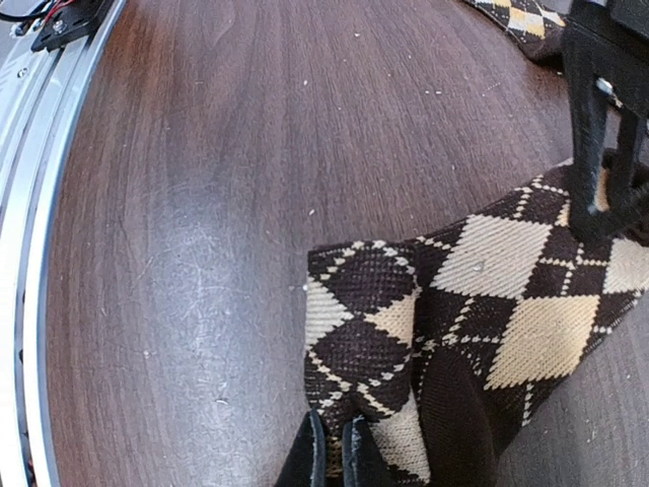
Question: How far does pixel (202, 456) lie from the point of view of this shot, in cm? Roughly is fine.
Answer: approximately 10 cm

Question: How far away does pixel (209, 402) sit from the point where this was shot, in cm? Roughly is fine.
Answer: approximately 10 cm

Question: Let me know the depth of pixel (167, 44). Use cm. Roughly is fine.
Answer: approximately 17 cm

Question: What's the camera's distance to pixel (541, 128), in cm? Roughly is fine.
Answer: approximately 14 cm

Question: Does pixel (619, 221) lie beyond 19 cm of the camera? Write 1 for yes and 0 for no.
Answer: 0

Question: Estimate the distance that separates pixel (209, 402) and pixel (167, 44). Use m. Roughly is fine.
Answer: approximately 0.20 m

